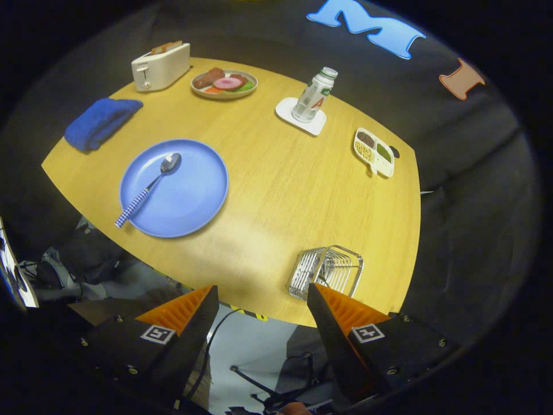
Question: the depth at the blue plate seen at (186, 199)? Roughly is fine.
Answer: Seen from the camera, the blue plate seen at (186, 199) lies at a depth of 31cm.

Question: Is the spoon seen at (149, 189) less than 70cm out from the lens?
Answer: yep

Question: Checking: how far is point (121, 138) from the bottle seen at (314, 95)? Roughly is fine.
Answer: Straight-line distance, point (121, 138) to the bottle seen at (314, 95): 47cm.

Question: The wooden table seen at (284, 190) or the divided snack tray seen at (374, 152): which one is nearer the camera?
Answer: Of the two, the wooden table seen at (284, 190) and the divided snack tray seen at (374, 152), the one nearest the camera is the wooden table.

Question: checking depth order, point (391, 205) or the bottle seen at (314, 95) nearer the camera?
Answer: Point (391, 205) and the bottle seen at (314, 95) differ in depth, and the closer of them is the bottle seen at (314, 95).

